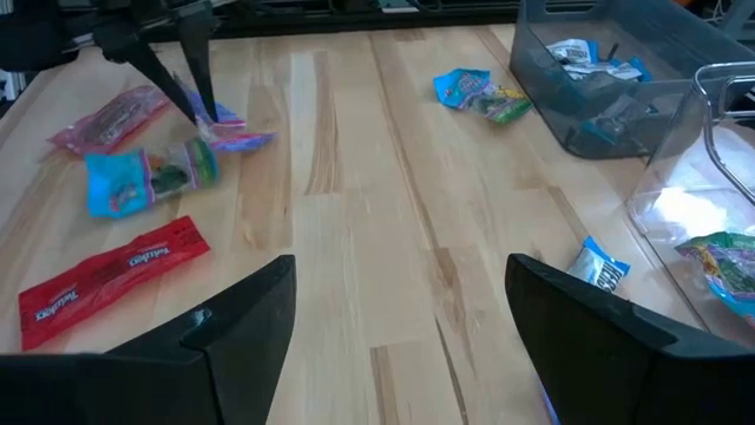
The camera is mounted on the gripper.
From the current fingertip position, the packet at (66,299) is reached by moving 8.0 in left, 3.1 in down and 4.1 in forward.
